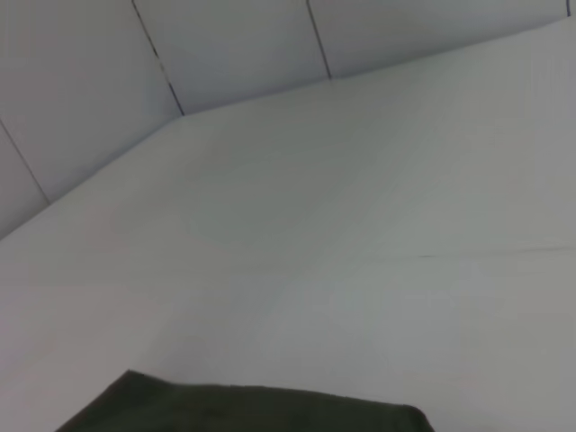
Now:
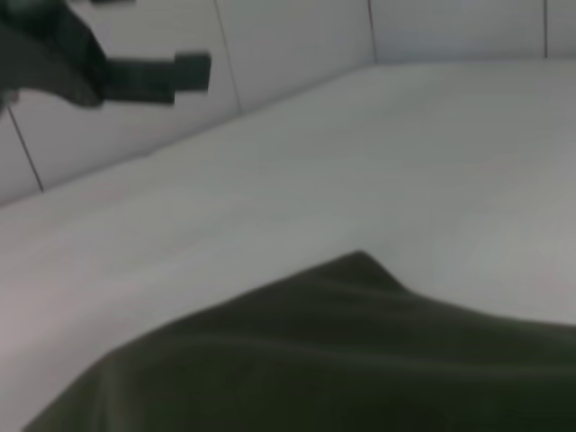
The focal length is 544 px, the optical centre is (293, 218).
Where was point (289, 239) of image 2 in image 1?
[99, 352]
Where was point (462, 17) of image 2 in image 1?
[247, 59]
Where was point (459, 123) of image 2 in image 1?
[262, 168]
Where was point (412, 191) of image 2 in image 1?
[223, 256]
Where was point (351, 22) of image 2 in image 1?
[145, 83]
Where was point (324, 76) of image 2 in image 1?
[132, 142]
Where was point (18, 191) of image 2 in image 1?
out of view
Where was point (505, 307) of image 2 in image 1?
[313, 372]
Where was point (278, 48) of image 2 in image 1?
[72, 126]
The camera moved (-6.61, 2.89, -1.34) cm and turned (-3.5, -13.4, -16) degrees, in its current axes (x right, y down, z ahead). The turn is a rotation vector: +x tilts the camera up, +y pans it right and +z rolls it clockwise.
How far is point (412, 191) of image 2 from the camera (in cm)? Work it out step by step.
Match in image 1: (223, 256)
Lens distortion: small
Corrected for the turn = (223, 256) rotated by (3.5, 13.4, 16) degrees = (346, 220)
Parallax in x = 346 - 412 = -66 px
Pixels from centre = 346 - 293 = 53 px
Depth = (focal length × move right - pixels from centre × move ahead) / parallax = (544 × (-6.61) - 53 × (-1.34)) / (-66) = (-3595.84 - (-71.02)) / (-66) = -3524.82 / (-66) = 53.4 cm
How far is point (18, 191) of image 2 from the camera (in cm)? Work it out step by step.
Match in image 1: out of view, so can't triangulate
Depth ≈ 79.6 cm
